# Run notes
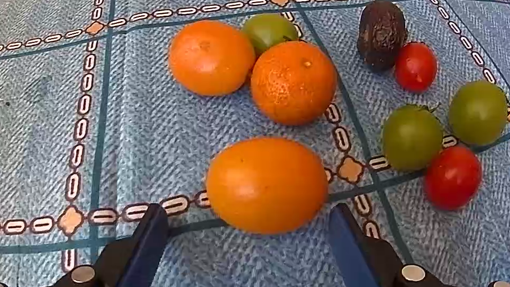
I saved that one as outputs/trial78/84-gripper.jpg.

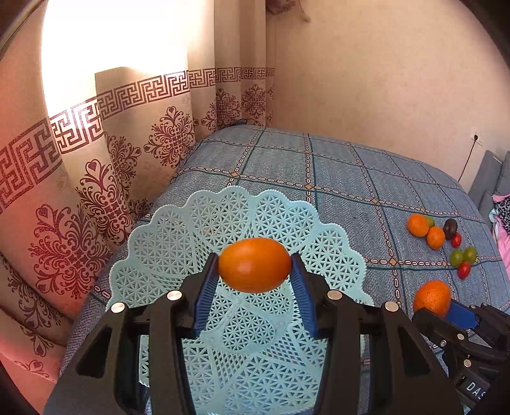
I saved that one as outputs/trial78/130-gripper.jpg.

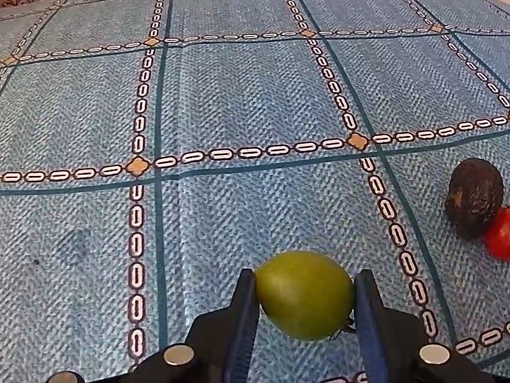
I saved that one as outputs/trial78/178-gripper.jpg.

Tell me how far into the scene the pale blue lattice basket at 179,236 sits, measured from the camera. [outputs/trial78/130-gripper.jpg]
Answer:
199mm.
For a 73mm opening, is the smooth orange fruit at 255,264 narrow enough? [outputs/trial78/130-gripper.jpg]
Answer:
Yep.
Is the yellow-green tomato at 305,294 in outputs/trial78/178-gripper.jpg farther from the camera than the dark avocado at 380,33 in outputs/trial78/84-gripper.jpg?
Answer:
Nope.
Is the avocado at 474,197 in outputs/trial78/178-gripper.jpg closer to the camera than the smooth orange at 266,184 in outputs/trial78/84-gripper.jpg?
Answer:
Nope.
